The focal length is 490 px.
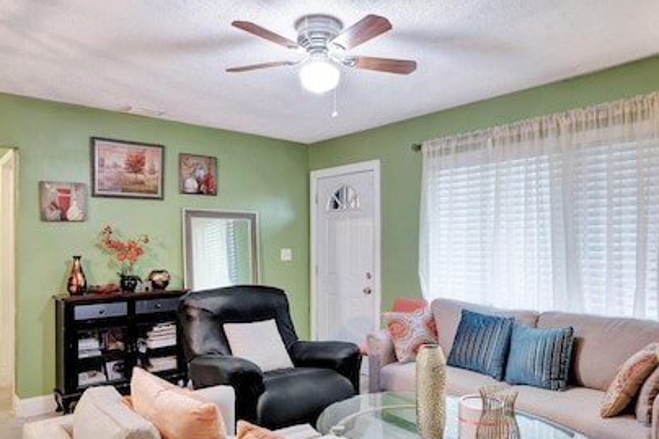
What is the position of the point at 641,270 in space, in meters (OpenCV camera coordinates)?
(1.92, 0.31, 2.90)

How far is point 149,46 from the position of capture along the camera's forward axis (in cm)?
298

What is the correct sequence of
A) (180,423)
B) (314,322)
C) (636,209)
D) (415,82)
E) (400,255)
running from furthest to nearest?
1. (314,322)
2. (400,255)
3. (415,82)
4. (636,209)
5. (180,423)

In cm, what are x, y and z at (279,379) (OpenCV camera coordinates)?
(-31, 100, 297)

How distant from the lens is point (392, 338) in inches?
141

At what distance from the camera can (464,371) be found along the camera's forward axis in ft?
10.3

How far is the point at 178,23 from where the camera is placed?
2667mm

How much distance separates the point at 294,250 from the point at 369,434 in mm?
3428

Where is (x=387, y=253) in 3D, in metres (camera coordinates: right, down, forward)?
(0.56, 0.34, 4.64)

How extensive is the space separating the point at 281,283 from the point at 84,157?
224 centimetres

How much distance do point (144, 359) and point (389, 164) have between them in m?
2.80

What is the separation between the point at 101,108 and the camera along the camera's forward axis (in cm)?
429

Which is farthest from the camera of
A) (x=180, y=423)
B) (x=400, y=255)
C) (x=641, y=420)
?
(x=400, y=255)

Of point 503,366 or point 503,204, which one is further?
point 503,204

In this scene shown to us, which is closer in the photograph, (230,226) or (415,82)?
(415,82)

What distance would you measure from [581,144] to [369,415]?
229 centimetres

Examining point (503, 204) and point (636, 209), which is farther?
point (503, 204)

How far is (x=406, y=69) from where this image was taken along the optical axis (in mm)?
2569

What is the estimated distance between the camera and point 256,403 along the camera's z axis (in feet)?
9.05

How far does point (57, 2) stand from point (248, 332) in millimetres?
2167

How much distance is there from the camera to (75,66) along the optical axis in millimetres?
3316

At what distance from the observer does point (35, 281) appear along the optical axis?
393 centimetres

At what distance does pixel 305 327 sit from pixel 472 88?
3.13 meters
